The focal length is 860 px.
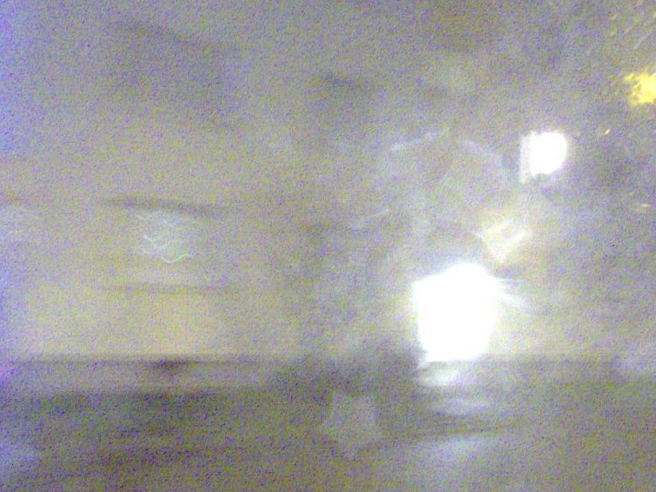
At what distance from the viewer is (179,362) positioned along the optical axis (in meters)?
14.7

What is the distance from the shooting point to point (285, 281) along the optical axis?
15.6 metres

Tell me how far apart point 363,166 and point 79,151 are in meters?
6.06

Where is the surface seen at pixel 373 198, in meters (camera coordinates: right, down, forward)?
(0.87, -0.89, 17.51)

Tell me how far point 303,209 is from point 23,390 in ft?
18.2

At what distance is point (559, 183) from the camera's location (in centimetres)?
2193

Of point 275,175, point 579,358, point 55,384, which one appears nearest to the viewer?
point 55,384

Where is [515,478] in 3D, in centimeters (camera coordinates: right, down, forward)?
(180, 216, 836)

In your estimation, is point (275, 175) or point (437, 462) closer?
point (437, 462)

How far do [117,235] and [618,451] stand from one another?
8.10m

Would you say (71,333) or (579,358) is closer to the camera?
(71,333)

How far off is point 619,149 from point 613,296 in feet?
12.4

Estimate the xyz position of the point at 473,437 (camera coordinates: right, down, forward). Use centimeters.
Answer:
(190, 241, 1134)

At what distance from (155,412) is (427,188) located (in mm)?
9470

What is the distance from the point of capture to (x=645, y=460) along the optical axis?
1002cm

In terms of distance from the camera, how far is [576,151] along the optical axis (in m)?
22.1

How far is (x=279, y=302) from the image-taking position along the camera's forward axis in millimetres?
15827

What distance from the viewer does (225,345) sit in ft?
49.3

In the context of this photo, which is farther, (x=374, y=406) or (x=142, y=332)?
(x=142, y=332)

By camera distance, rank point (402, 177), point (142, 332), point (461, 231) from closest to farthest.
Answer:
point (142, 332)
point (402, 177)
point (461, 231)

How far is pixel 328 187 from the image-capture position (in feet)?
54.8

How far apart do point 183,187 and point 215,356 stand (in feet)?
9.43

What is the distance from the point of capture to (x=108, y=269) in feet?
44.5
